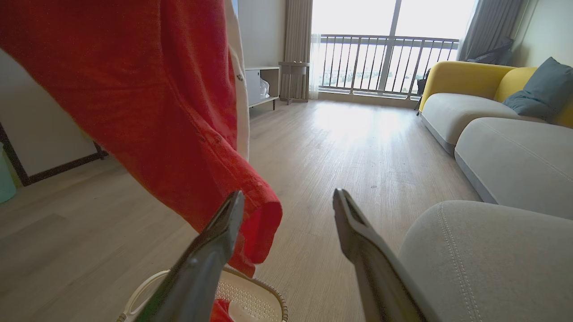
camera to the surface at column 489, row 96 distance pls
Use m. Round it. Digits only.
2.0

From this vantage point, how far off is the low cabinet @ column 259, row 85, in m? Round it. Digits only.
2.3

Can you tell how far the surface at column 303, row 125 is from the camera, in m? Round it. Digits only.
2.2

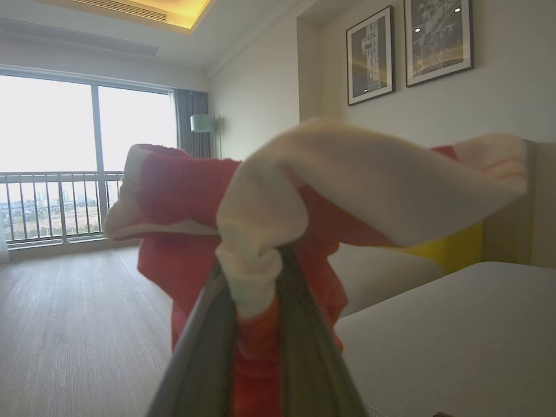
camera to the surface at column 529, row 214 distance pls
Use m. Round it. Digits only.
1.4

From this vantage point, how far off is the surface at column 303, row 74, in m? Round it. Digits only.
2.4

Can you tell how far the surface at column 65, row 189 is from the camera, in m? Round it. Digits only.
3.1

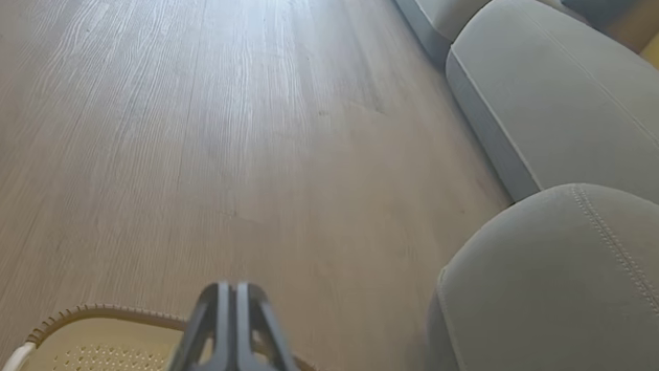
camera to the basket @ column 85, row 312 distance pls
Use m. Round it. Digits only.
0.4

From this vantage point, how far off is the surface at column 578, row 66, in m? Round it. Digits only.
1.3

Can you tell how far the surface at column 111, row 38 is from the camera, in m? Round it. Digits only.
1.1

